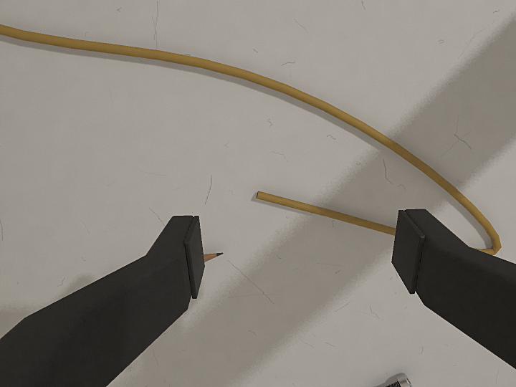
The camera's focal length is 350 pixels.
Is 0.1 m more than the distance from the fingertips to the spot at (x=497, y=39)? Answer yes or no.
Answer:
no
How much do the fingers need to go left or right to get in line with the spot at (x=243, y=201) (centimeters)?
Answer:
2.5 cm left
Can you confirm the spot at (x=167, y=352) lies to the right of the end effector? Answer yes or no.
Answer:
no
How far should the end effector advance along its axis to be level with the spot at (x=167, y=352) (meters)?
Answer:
0.121 m
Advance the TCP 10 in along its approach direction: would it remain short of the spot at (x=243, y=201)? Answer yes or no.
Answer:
no
